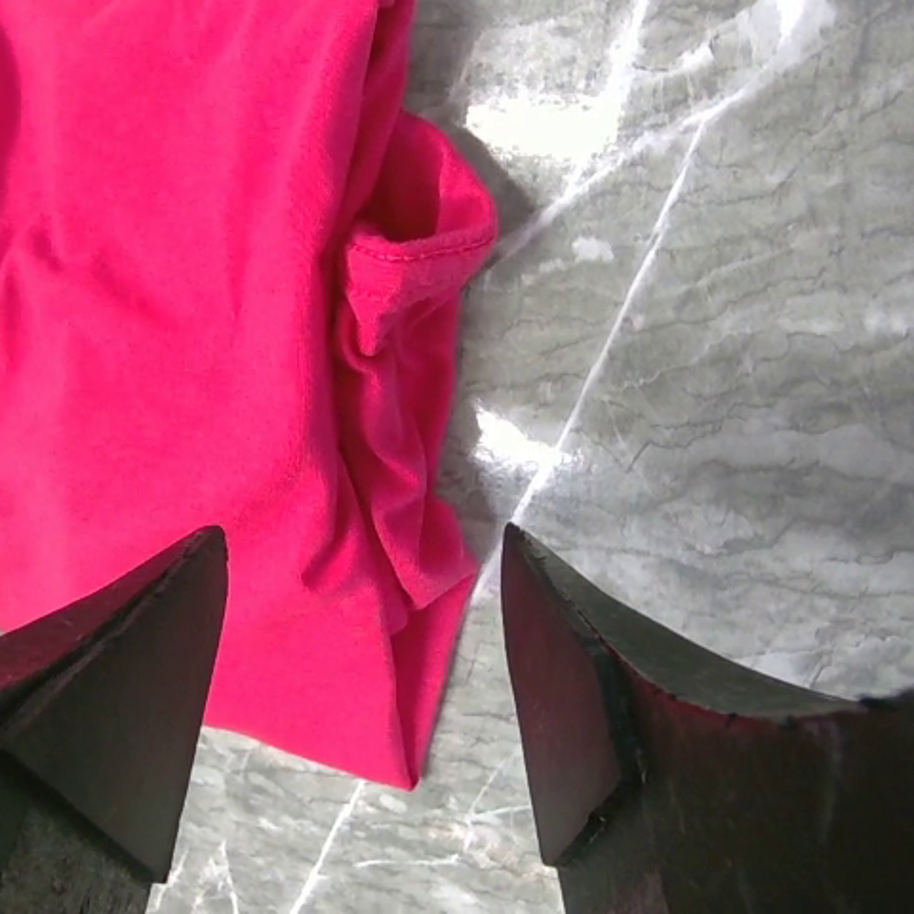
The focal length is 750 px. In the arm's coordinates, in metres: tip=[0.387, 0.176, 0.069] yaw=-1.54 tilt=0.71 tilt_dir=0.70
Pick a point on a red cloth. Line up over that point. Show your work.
Red cloth: at (124, 299)
Going straight down, the gripper lands at: (466, 463)
Offset right in the image ≈ -0.084 m
Offset up in the image ≈ 0.041 m
Image right, in the arm's axes = (cos(yaw), sin(yaw)) = (cos(-1.54), sin(-1.54)) = (0.031, -1.000)
Image up, in the arm's axes = (-sin(yaw), cos(yaw)) = (1.000, 0.031)
Move = offset right * image right + offset up * image up = -0.084 * (0.031, -1.000) + 0.041 * (1.000, 0.031) = (0.038, 0.085) m
Goal = tip + move = (0.387, 0.176) + (0.038, 0.085) = (0.425, 0.261) m
Distance to move = sqrt(0.038^2 + 0.085^2) = 0.093 m
Lined up already (within 0.02 m)? 0.093 >= 0.02, so no
